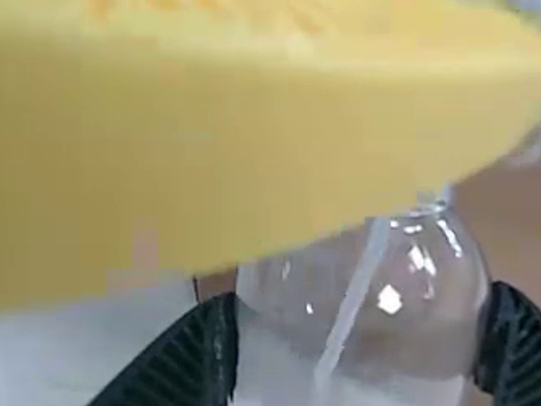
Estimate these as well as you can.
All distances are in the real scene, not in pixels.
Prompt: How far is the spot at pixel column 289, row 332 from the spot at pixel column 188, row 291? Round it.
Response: A straight line from the spot at pixel column 289, row 332 to the spot at pixel column 188, row 291 would be 15 centimeters long.

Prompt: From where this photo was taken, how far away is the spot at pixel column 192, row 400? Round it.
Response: The estimated depth of the spot at pixel column 192, row 400 from the camera is 10 centimeters.

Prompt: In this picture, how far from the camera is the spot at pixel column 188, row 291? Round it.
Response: Looking through the camera, the spot at pixel column 188, row 291 is about 27 centimeters away.

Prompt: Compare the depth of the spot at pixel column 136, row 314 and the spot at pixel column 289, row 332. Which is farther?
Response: Between the spot at pixel column 136, row 314 and the spot at pixel column 289, row 332, the more distant from the lens is the spot at pixel column 136, row 314.

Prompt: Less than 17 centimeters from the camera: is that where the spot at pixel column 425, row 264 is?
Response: Yep.

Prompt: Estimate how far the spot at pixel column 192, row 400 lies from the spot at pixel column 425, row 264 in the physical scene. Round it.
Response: distance from the spot at pixel column 425, row 264 to the spot at pixel column 192, row 400 is roughly 4 centimeters

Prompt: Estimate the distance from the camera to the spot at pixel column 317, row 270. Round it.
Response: The range from the camera to the spot at pixel column 317, row 270 is 12 centimeters.

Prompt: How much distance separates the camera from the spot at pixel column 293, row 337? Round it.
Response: The distance between the lens and the spot at pixel column 293, row 337 is 12 centimeters.

